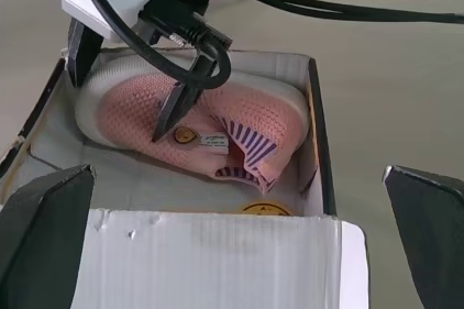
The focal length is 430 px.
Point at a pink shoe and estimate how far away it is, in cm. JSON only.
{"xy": [243, 131], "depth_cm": 28.2}
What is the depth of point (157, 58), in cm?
19.9
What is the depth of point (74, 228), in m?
0.089
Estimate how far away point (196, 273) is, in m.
0.209
